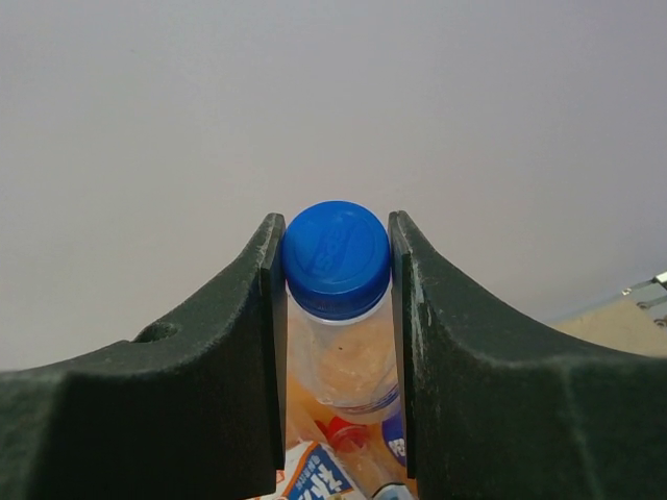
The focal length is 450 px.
### Can you tell how much farther the camera is from the spot at column 476, row 419 than from the spot at column 584, row 380? Answer in a sentence.
Compared with the spot at column 584, row 380, the spot at column 476, row 419 is farther from the lens by 21 millimetres.

### Can you tell how much farther the camera is from the spot at column 346, row 278 than from the spot at column 225, row 418? Answer in a sentence.
Compared with the spot at column 225, row 418, the spot at column 346, row 278 is farther from the lens by 54 millimetres.

### From the camera, how far is the spot at column 542, row 345? Answer in a sentence.
From the lens, the spot at column 542, row 345 is about 66 millimetres away.

### How far is the spot at column 275, row 243 from where the picture was taken? Answer in a sentence.
From where the picture was taken, the spot at column 275, row 243 is about 129 millimetres away.

### Estimate depth: the spot at column 315, row 290. Answer in a sentence.
The spot at column 315, row 290 sits 127 millimetres from the camera.

### dist the spot at column 346, row 278 to the spot at column 275, row 243? Answer in a sentence.
distance from the spot at column 346, row 278 to the spot at column 275, row 243 is roughly 22 millimetres

### Length of the straight line joining the spot at column 476, row 419 and the spot at column 584, row 380? Answer in a sentence.
Measured in 3D, the distance from the spot at column 476, row 419 to the spot at column 584, row 380 is 24 millimetres.

